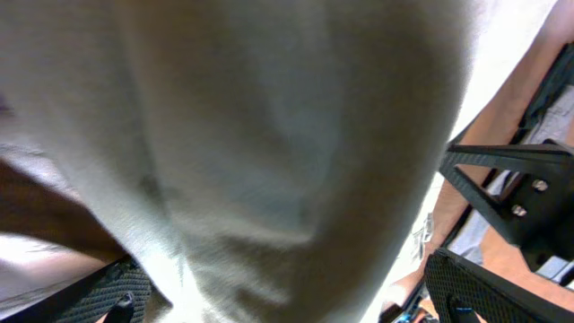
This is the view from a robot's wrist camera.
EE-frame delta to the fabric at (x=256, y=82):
0.9 cm left, 5.5 cm up and 1.9 cm forward.
